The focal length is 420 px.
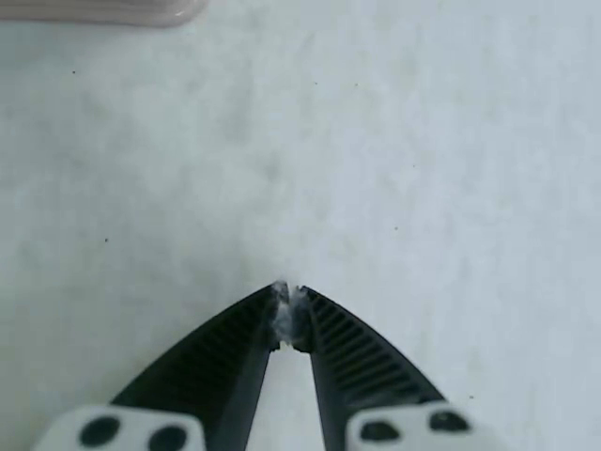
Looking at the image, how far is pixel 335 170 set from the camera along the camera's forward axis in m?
0.173

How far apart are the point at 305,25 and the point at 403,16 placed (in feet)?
0.145

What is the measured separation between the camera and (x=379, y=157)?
177 millimetres

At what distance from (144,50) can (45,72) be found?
3.8cm

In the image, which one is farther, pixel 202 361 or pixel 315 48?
pixel 315 48

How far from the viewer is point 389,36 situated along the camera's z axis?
187mm

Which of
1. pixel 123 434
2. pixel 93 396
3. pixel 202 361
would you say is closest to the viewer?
pixel 123 434

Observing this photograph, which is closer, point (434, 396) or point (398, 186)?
point (434, 396)

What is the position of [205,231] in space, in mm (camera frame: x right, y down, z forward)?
(-40, 2, 162)

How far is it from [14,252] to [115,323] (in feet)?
0.142

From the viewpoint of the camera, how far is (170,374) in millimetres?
94

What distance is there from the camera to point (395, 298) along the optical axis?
0.166 m

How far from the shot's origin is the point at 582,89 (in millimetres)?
199

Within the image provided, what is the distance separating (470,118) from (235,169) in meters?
0.104

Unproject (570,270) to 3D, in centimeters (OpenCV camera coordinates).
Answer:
(11.2, 1.9, 18.2)

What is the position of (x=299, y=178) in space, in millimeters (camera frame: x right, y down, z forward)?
(-5, -19, 171)

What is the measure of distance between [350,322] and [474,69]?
0.136m

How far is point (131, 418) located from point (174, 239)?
3.59 inches

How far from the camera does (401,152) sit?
17.9 cm

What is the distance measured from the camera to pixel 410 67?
0.611 ft

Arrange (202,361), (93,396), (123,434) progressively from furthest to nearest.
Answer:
(93,396) > (202,361) > (123,434)

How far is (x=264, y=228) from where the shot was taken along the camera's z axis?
16.5 centimetres
